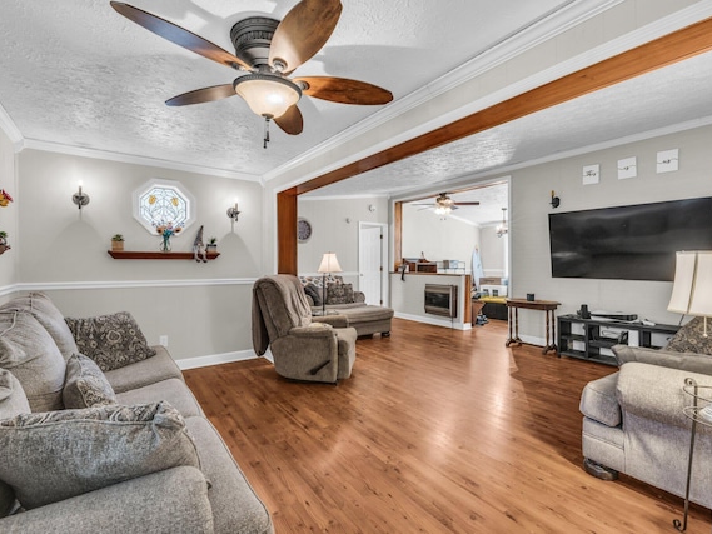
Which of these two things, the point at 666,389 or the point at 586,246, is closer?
the point at 666,389

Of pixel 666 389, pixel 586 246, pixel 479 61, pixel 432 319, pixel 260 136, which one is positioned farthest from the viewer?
pixel 432 319

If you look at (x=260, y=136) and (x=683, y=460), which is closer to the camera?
(x=683, y=460)

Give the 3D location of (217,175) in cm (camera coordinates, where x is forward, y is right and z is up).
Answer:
(434, -170, 111)

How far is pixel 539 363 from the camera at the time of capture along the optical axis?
4394 mm

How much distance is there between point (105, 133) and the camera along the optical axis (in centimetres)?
315

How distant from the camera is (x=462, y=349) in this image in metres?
5.05

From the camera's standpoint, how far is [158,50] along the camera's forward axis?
1967mm

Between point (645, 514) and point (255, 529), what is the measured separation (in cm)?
193

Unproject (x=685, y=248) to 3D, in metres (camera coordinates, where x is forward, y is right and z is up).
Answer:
(3.85, 3.42, 0.20)

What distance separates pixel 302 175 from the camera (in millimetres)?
3917

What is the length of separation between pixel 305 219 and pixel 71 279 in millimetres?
3986

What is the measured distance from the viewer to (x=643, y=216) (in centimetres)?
414

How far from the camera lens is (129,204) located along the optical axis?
3.82 m

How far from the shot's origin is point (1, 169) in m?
2.83

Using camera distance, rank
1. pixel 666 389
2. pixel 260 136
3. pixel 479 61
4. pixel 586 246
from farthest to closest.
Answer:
pixel 586 246, pixel 260 136, pixel 479 61, pixel 666 389

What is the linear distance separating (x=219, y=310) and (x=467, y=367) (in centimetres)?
304

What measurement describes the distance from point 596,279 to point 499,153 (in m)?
1.98

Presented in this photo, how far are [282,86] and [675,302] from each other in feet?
6.85

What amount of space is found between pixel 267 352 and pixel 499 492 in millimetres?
3242

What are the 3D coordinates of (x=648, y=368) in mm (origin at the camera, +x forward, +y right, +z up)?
(1923, 1522, -527)

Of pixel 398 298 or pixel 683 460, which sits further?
pixel 398 298

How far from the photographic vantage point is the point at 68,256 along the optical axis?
3.52 meters
